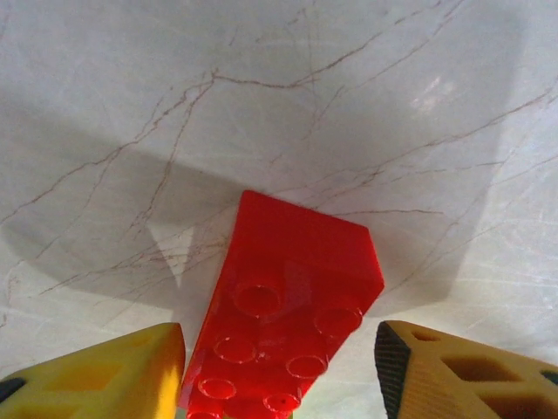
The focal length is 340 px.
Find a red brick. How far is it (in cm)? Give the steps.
Location: (292, 301)
Opposite edges: (211, 301), (342, 343)
Apparent size = √((342 − 211)² + (343 − 301)²) = 138 px
Real size ≈ 3.0 cm
Distance from the camera = focal length × real size / apparent size = 340 × 3.0 / 138 = 7.4 cm
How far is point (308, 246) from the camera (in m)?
0.068
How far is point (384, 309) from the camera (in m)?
0.098
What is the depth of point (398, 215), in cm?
8.0
